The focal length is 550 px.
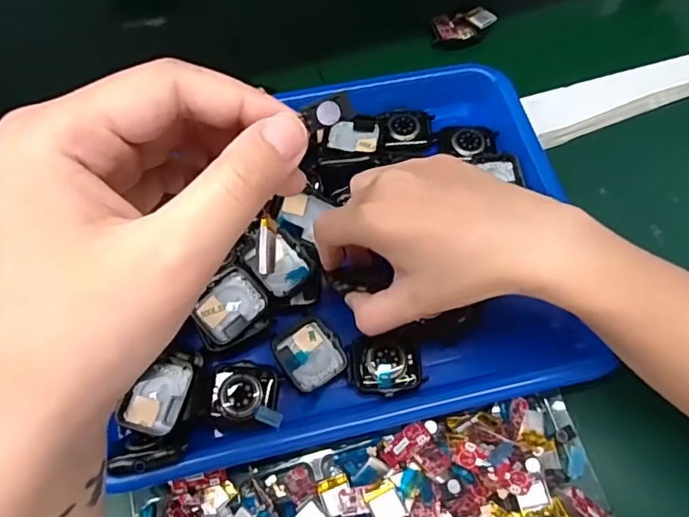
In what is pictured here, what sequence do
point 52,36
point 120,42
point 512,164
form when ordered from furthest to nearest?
point 120,42 > point 52,36 > point 512,164

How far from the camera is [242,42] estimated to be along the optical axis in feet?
3.78

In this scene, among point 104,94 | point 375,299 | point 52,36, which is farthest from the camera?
point 52,36

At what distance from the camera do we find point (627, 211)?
40.7 centimetres

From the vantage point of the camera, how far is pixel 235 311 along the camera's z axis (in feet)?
1.10

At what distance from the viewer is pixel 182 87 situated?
0.490ft

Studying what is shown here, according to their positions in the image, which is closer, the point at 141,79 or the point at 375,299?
the point at 141,79

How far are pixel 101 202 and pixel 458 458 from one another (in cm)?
24.1

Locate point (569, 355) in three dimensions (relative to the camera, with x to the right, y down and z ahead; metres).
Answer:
(0.139, 0.060, 0.337)

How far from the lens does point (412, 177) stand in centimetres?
27.6

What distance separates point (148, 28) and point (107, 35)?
0.08 meters

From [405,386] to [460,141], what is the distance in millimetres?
186

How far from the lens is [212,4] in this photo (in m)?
1.09

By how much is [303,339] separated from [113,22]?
96.6cm

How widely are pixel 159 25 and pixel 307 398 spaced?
97.7cm

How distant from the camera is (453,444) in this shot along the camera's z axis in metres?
0.31

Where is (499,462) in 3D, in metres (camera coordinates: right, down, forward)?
(0.085, 0.112, 0.301)

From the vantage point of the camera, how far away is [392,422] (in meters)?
0.33

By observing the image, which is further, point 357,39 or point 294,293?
point 357,39

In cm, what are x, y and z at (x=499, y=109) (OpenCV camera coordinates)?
(11.8, -11.3, 41.5)

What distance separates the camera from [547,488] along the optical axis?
0.31 metres

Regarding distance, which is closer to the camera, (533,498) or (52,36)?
(533,498)

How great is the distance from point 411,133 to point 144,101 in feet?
0.94
